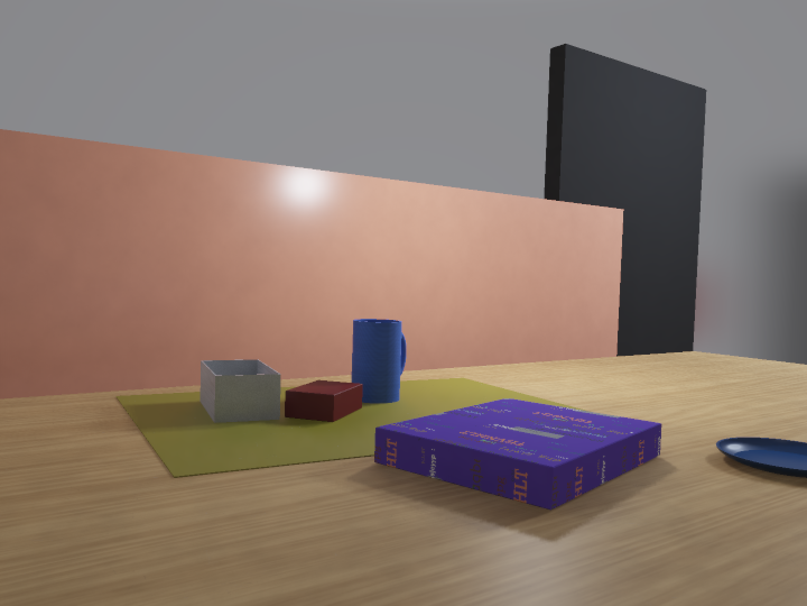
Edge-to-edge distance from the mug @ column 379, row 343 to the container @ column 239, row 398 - 122 millimeters
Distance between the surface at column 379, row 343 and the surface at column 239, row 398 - 212 millimeters
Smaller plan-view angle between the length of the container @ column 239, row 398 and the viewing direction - 23°
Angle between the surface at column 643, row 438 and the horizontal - 89°
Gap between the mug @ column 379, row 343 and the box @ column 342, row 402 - 38 millimeters
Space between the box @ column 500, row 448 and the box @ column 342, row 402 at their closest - 147 millimeters
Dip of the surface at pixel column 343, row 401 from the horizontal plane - 90°
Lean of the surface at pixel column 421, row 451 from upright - 0°
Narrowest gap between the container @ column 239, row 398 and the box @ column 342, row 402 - 8 millimeters
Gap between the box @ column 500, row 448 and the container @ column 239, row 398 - 199 millimeters
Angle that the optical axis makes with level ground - 2°
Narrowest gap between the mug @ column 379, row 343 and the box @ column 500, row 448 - 183 millimeters
